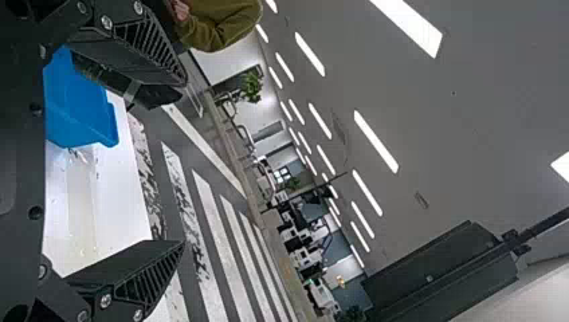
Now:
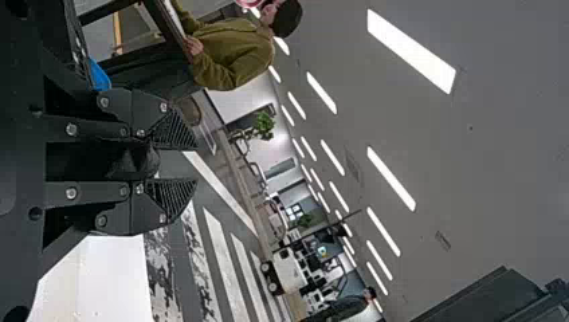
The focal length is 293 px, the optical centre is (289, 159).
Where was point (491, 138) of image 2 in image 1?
[471, 103]
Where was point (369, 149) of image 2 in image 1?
[356, 113]
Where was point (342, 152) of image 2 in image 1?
[330, 115]
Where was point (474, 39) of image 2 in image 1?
[462, 2]
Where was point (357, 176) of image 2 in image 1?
[344, 139]
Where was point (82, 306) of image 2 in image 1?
[99, 242]
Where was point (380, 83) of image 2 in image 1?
[368, 46]
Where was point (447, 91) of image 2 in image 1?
[433, 55]
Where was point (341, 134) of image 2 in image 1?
[329, 98]
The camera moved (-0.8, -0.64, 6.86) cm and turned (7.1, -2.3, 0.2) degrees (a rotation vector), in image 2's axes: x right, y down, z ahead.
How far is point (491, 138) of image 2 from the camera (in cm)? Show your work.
In image 1: (471, 103)
Lens distortion: small
Corrected for the turn = (471, 103) rotated by (-7.1, 2.3, -0.2) degrees = (484, 138)
Shift in x = 484 - 491 = -7 px, too small to triangulate
Depth ≈ 239.1 cm
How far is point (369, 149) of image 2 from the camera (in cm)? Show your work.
In image 1: (356, 113)
Lens distortion: small
Corrected for the turn = (356, 113) rotated by (-7.1, 2.3, -0.2) degrees = (368, 149)
Shift in x = 368 - 369 = -1 px, too small to triangulate
Depth ≈ 518.1 cm
